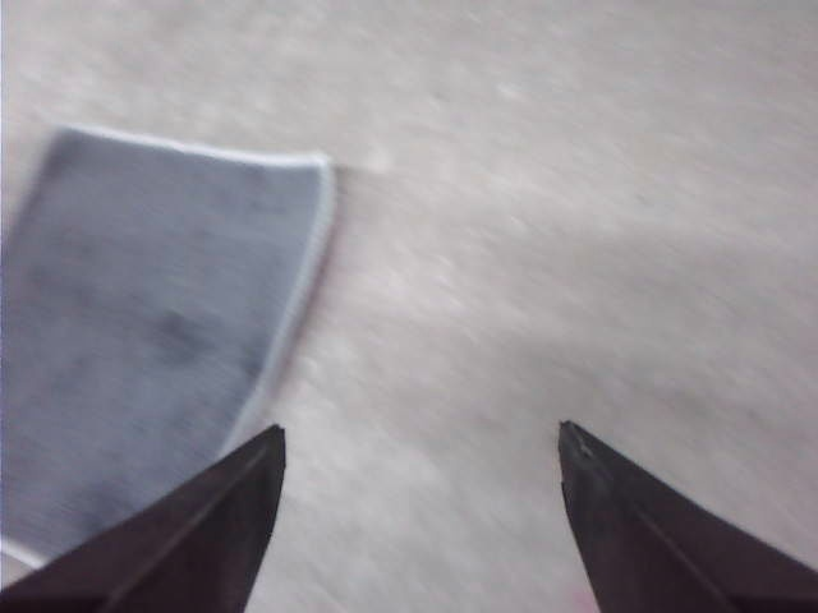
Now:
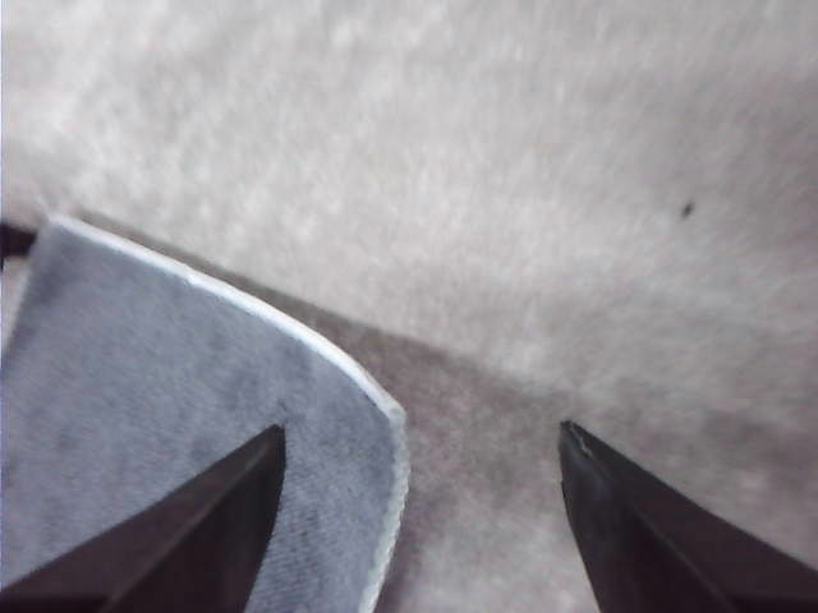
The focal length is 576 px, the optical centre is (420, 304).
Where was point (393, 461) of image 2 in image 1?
[316, 213]
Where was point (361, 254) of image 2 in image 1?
[288, 128]
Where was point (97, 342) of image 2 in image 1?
[102, 195]
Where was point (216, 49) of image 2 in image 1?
[172, 29]
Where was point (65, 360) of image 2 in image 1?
[75, 209]
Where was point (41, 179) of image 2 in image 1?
[27, 110]
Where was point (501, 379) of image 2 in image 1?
[368, 171]
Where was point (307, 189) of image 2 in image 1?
[249, 100]
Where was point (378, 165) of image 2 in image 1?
[293, 86]
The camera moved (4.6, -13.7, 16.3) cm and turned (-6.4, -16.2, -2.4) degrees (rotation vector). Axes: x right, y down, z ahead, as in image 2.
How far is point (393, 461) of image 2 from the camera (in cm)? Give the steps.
Match in image 1: (316, 213)
Lens distortion: small
With the camera's turn undone = (316, 213) rotated by (6.4, 16.2, 2.4) degrees = (485, 146)
Disparity in y = 146 - 461 = -315 px
Pixels from centre = 146 - 304 = -158 px
Depth = (focal length * move down - pixels from centre * move ahead) / disparity = (576 * (-13.7) - (-158) * 16.3) / (-315) = (-7891.2 - (-2575.4)) / (-315) = -5315.8 / (-315) = 16.9 cm
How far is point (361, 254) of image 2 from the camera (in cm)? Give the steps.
Match in image 1: (288, 128)
Lens distortion: small
With the camera's turn undone = (288, 128) rotated by (6.4, 16.2, 2.4) degrees = (460, 57)
Disparity in y = 57 - 254 = -197 px
Pixels from centre = 57 - 304 = -247 px
Depth = (focal length * move down - pixels from centre * move ahead) / disparity = (576 * (-13.7) - (-247) * 16.3) / (-197) = (-7891.2 - (-4026.1)) / (-197) = -3865.1 / (-197) = 19.6 cm
